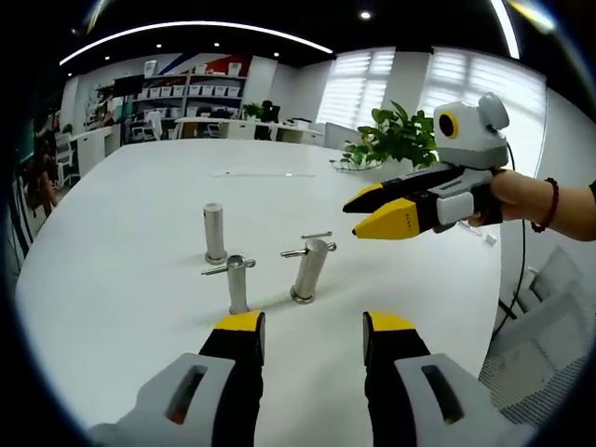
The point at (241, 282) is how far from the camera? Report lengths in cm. 13.1 cm
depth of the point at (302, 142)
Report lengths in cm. 313.5 cm
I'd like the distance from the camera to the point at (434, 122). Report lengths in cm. 15.3 cm
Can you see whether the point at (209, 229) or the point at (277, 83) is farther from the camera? the point at (277, 83)
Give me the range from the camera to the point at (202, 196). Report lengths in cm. 32.1 cm
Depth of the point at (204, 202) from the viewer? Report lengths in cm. 30.2 cm
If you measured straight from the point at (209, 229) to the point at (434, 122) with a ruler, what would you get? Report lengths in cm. 25.5 cm
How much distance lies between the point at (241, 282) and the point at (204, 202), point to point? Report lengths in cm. 23.1 cm
